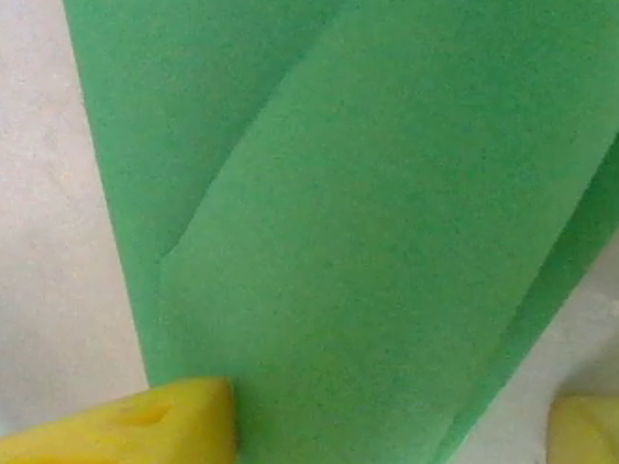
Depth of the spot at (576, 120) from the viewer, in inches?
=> About 2.7 inches.
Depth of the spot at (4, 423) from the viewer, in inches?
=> About 5.9 inches.
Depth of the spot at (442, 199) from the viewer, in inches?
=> About 3.1 inches.
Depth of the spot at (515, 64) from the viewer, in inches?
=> About 2.7 inches.
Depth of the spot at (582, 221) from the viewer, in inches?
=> About 2.9 inches.
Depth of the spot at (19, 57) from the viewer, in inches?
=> About 3.9 inches.
